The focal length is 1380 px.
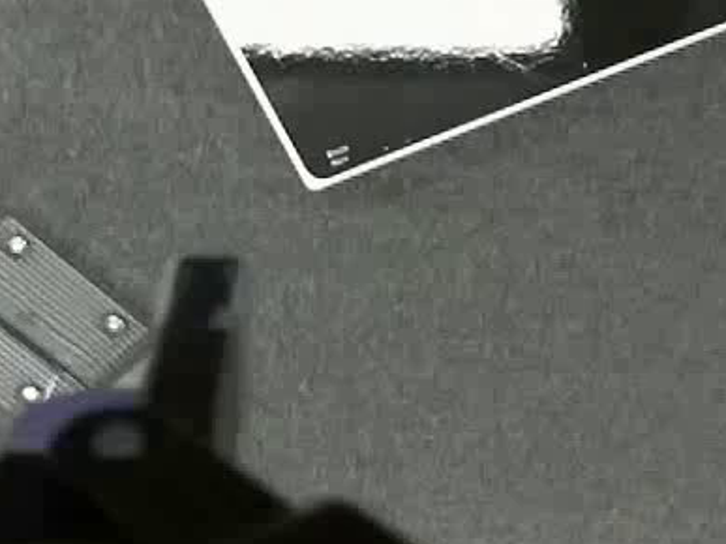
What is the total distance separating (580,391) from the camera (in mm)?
578

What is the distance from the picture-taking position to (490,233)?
0.537 m

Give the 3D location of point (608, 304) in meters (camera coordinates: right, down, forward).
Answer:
(0.099, 0.013, 0.553)

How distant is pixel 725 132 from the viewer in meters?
0.509

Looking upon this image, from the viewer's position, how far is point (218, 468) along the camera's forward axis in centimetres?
11.4

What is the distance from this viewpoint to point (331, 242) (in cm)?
54.1

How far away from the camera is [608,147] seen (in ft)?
1.687

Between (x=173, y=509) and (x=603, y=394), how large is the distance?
48.6 cm

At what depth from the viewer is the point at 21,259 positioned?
0.547 m

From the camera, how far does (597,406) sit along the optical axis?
0.583 m

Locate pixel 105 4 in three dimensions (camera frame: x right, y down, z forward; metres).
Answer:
(-0.092, -0.096, 0.488)

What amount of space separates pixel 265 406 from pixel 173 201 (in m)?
0.106

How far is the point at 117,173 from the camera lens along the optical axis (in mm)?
526

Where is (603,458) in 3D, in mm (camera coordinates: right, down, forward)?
(103, 80, 598)
